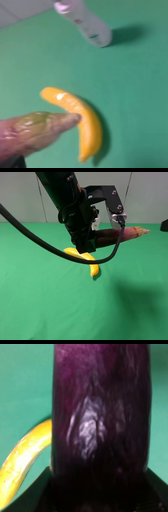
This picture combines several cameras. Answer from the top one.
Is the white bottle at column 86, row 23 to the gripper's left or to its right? Left.
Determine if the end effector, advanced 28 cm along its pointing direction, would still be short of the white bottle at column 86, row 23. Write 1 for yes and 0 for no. 1
